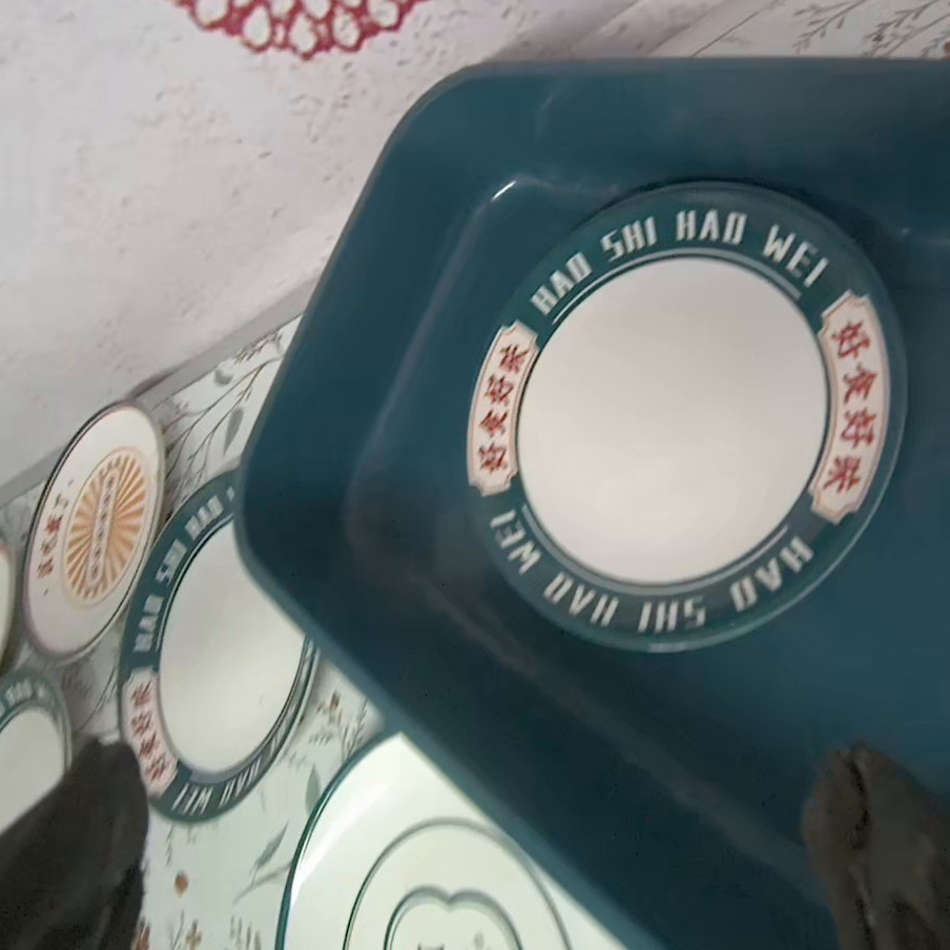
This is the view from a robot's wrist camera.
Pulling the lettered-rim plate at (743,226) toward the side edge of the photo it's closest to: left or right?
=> right
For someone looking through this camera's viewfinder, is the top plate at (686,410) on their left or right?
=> right
